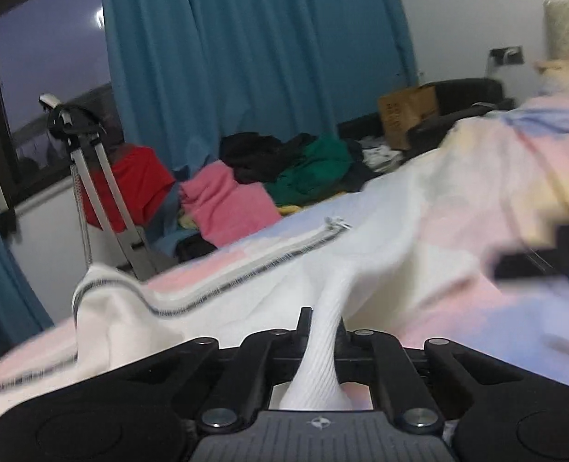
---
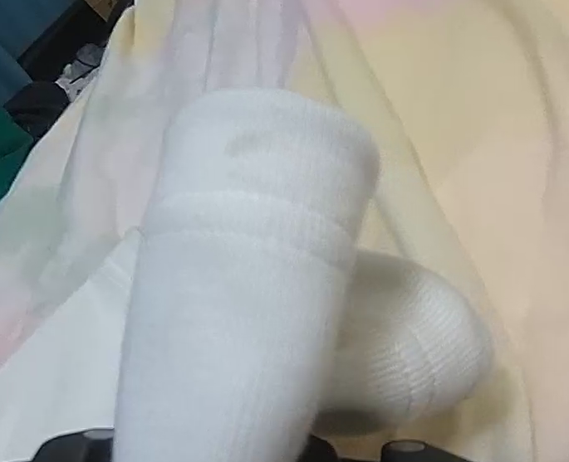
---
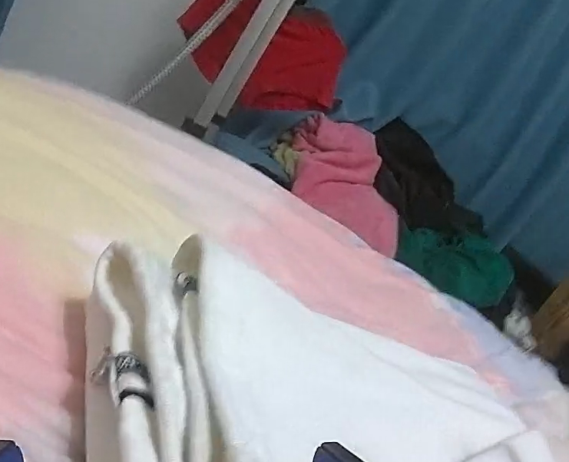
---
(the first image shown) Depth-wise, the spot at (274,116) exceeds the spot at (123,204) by 52 cm.
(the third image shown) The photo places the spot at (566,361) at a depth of 141 cm.
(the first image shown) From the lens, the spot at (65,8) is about 128 cm away.
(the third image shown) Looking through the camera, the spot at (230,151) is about 153 cm away.
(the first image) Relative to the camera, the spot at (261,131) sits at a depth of 170 cm.
